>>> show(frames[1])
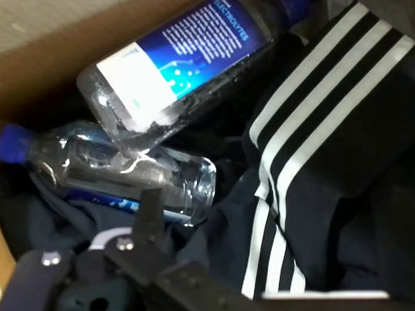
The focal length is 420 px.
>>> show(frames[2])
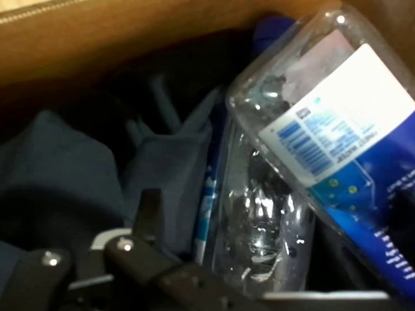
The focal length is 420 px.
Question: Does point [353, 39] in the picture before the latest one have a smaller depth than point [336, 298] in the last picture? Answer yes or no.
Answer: No.

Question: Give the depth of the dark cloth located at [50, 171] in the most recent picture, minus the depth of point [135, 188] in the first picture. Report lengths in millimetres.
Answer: -171 mm.

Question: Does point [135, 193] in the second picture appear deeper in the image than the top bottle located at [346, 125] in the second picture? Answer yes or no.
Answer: Yes.

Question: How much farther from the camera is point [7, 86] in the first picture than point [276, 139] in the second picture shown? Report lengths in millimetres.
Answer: 162 mm.

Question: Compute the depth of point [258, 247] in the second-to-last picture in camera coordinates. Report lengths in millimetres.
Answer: 323 mm.

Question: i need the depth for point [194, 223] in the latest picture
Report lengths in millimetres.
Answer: 201 mm.

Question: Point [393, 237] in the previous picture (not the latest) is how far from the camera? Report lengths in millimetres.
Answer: 160 mm.

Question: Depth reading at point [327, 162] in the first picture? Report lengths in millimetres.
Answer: 274 mm.

